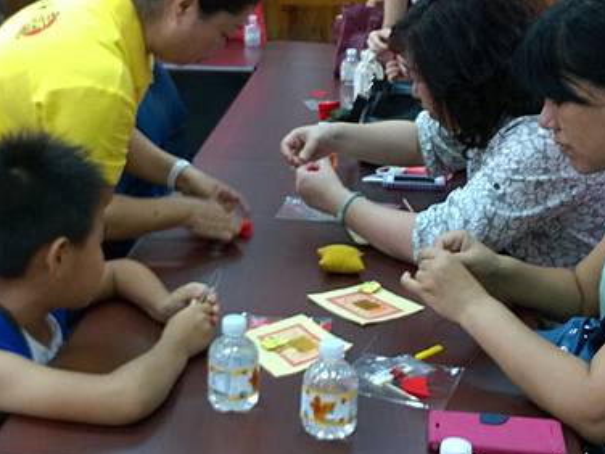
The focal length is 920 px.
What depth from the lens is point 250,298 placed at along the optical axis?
1608mm

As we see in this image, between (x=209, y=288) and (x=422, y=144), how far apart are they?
83 centimetres

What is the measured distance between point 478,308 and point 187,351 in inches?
17.1

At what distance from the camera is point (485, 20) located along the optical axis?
1.63m

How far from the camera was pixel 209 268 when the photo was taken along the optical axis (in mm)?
1737

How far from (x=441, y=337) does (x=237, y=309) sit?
343 mm

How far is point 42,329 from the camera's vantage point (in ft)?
4.83

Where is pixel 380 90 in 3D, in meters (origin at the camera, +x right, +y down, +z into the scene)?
(0.22, -0.38, 2.58)

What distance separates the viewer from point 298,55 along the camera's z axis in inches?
153

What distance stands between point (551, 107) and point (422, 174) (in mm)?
955

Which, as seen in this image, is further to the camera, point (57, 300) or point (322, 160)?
point (322, 160)

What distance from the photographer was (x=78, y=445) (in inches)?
46.4

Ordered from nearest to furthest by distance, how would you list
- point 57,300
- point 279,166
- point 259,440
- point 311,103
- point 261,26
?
1. point 259,440
2. point 57,300
3. point 279,166
4. point 311,103
5. point 261,26

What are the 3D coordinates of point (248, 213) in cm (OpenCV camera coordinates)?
(-12, -3, 202)

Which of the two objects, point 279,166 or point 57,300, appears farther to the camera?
point 279,166

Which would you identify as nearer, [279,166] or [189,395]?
[189,395]

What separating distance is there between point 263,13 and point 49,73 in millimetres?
3028

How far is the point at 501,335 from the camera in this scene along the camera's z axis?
1306 mm

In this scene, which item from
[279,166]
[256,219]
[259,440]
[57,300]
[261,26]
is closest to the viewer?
[259,440]

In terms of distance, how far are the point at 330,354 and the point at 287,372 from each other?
18 centimetres

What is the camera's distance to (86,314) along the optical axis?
61.0 inches

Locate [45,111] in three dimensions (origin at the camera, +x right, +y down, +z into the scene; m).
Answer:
(-0.43, -0.19, 1.55)

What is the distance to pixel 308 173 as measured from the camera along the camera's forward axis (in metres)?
1.96
